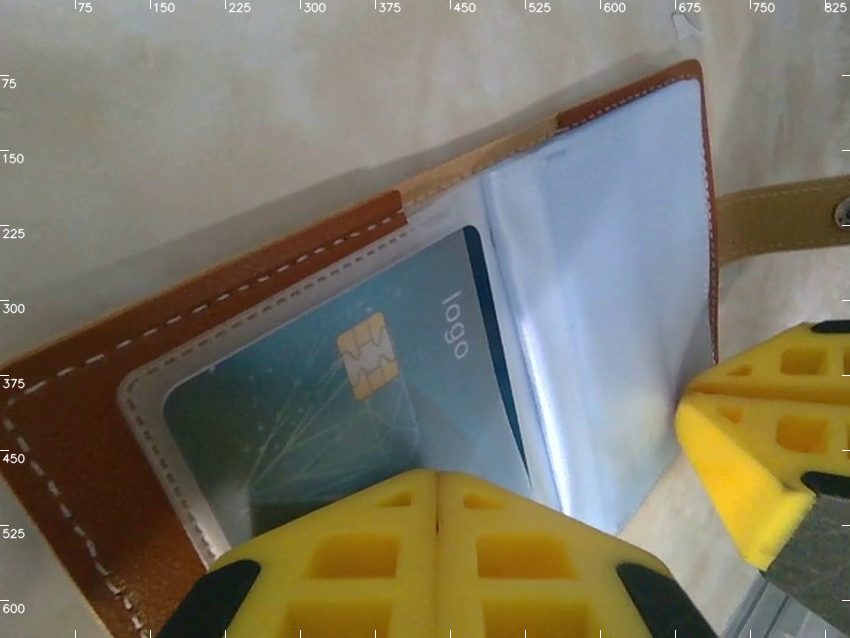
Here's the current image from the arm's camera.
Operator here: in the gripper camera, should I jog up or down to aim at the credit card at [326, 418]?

up

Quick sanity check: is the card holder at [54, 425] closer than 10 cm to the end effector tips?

yes

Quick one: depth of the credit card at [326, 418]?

approximately 8.1 cm

